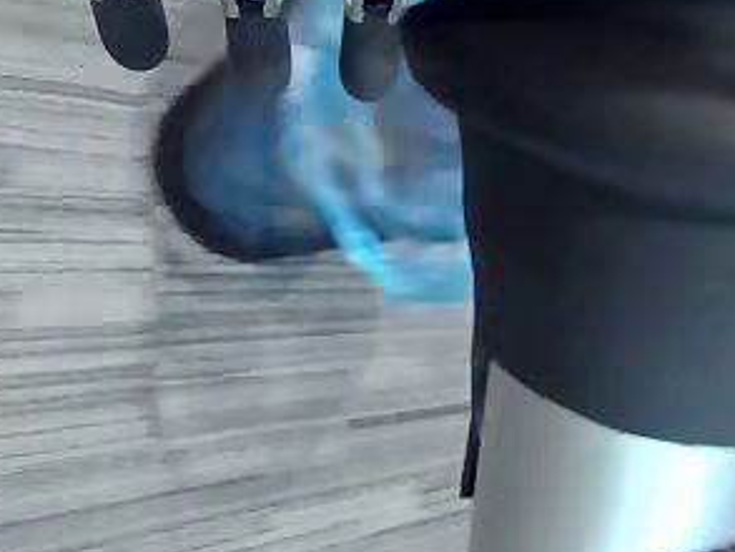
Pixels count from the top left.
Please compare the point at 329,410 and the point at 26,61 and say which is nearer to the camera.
the point at 26,61
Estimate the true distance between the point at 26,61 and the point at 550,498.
approx. 0.634 m
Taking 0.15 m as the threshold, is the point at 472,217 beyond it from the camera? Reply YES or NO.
NO
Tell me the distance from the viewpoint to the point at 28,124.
approx. 0.599 m
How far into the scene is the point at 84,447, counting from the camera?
approx. 0.612 m
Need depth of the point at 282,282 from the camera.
approx. 0.706 m
